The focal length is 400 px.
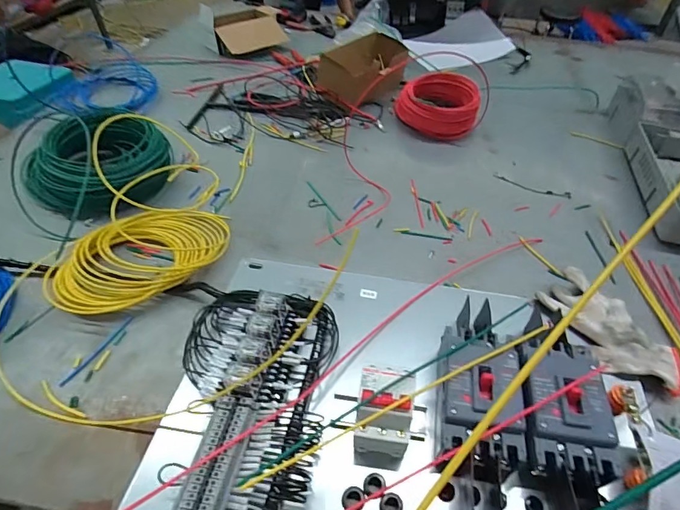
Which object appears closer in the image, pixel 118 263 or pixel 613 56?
pixel 118 263

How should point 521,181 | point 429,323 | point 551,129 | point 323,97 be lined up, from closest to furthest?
point 429,323 → point 521,181 → point 551,129 → point 323,97

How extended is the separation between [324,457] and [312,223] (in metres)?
0.357

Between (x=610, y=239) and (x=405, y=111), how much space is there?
474mm

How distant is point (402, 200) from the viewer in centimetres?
69.7

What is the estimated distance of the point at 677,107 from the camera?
76.4cm

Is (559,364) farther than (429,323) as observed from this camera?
No

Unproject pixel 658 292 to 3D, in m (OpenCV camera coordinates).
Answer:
(0.459, 0.055, 0.539)

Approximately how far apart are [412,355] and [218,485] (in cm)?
24.4

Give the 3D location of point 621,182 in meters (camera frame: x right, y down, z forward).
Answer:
(0.533, -0.138, 0.714)

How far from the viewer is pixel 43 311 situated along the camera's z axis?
1.813ft

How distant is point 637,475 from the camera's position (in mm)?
357

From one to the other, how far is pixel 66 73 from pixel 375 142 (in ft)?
4.189

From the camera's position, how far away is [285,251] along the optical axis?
0.616 meters

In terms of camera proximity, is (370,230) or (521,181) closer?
(370,230)

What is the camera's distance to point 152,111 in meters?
0.882

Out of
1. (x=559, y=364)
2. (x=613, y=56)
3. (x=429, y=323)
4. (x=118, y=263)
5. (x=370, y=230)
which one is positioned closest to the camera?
(x=559, y=364)

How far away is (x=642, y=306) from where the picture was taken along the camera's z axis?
537mm

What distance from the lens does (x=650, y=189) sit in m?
0.663

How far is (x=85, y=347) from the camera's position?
0.518m

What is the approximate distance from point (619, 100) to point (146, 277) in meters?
1.028

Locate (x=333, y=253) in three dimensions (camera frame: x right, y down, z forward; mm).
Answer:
(-8, -2, 614)
